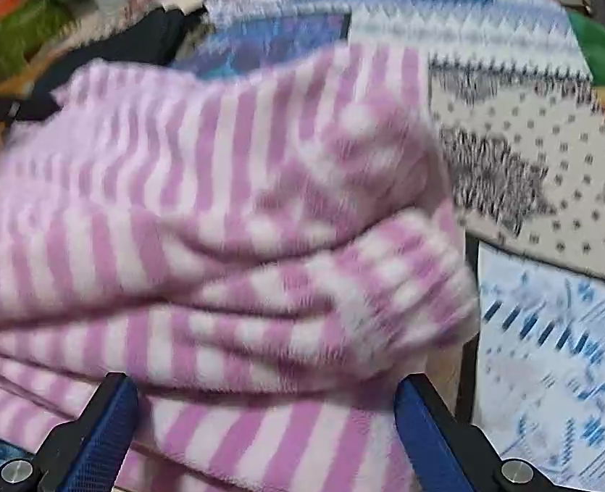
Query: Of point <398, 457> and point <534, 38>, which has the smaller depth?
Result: point <398, 457>
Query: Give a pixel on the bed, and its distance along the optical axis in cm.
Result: <567, 299>, 19 centimeters
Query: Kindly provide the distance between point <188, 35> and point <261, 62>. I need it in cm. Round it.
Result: 19
